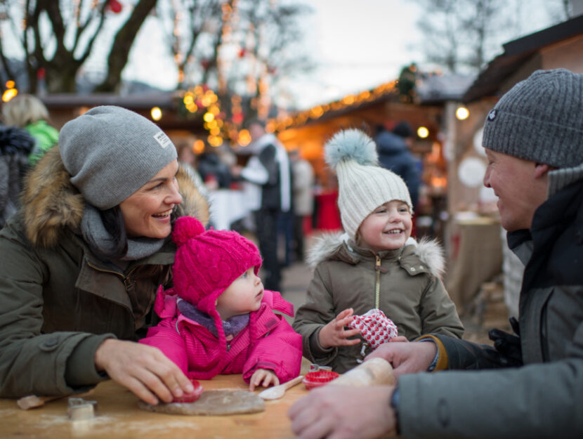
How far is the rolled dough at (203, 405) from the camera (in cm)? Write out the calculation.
Edge pixels: (139, 402), (264, 401)
Physical span across the view ≈ 34.5 cm
Span in pixels = sqrt((264 - 139)^2 + (402 - 401)^2) = 125 px
Focal length ≈ 560 px
Depth = focal length * physical span / span in pixels = 560 * 34.5 / 125 = 154.6 cm
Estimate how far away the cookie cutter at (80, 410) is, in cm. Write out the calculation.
Edge pixels: (67, 408), (96, 408)
Physical span across the view ≈ 7.8 cm
Span in pixels = 96 - 67 = 29 px
Depth = focal length * physical span / span in pixels = 560 * 7.8 / 29 = 150.6 cm
